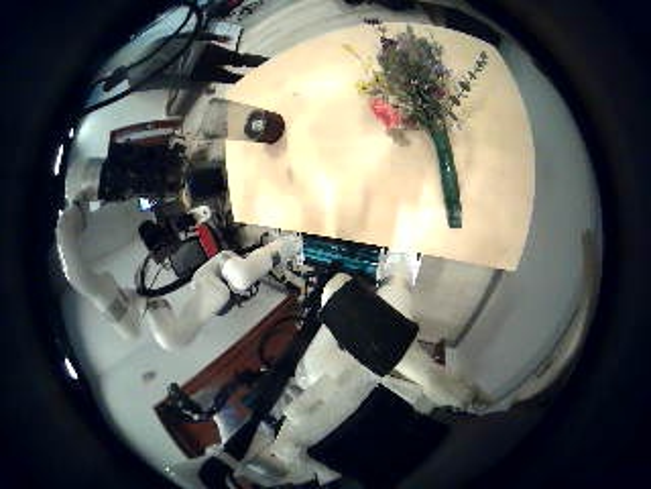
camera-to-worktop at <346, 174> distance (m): 0.417
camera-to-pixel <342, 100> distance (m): 0.337
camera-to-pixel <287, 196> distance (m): 0.552
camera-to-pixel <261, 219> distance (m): 0.674
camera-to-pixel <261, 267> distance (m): 0.500
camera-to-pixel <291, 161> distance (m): 0.491
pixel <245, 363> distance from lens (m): 1.103
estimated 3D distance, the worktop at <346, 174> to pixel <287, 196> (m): 0.241
